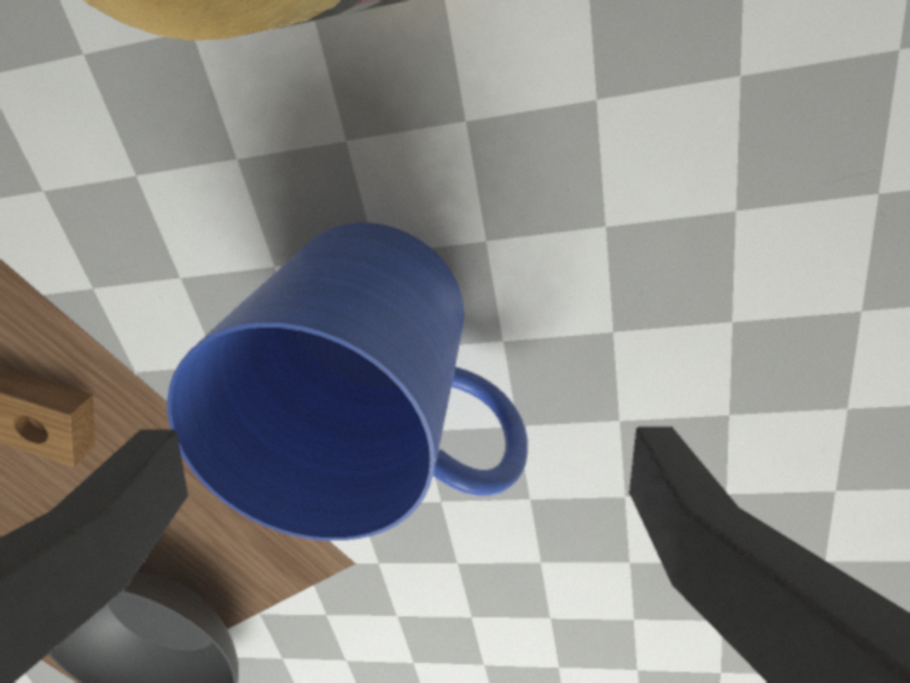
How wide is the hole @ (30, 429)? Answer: 20 millimeters
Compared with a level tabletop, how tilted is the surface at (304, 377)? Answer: 87 degrees
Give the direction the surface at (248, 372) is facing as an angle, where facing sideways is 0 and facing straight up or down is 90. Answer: 2 degrees
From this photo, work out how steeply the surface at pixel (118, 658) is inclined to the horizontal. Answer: 45 degrees
